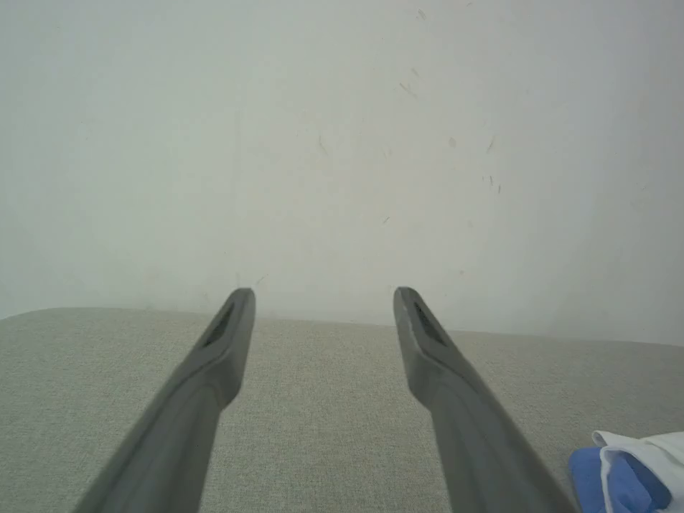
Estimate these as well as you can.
Query: Find the depth of the spot at pixel (352,364). [centimetres] A rough figure will do.
Result: Measured from the camera, the spot at pixel (352,364) is 39 cm away.
Query: I'd like to know how much farther the spot at pixel (515,344) is than the spot at pixel (267,397) from where the camera is. [centimetres] A rough figure will do.
Result: With the spot at pixel (267,397) set to zero depth, the spot at pixel (515,344) sits at 15 cm.
Query: From this vantage point, how far off is the spot at pixel (631,100) (centimetres)? A rough figure will do.
Result: Looking through the camera, the spot at pixel (631,100) is about 50 cm away.
Query: What's the z-distance of the spot at pixel (375,141) from the camera (centimetres)? A rough figure will do.
Result: The spot at pixel (375,141) sits 47 cm from the camera.
Query: In three-dimensional space, how far apart are the spot at pixel (515,344) and the spot at pixel (352,364) (centimetres)? A rough figure will do.
Result: The spot at pixel (515,344) and the spot at pixel (352,364) are 23 cm apart.
Query: What is the distance between the camera and the spot at pixel (24,150) (centimetres)? A rough figure will do.
Result: The spot at pixel (24,150) appears at a camera distance of 44 cm.
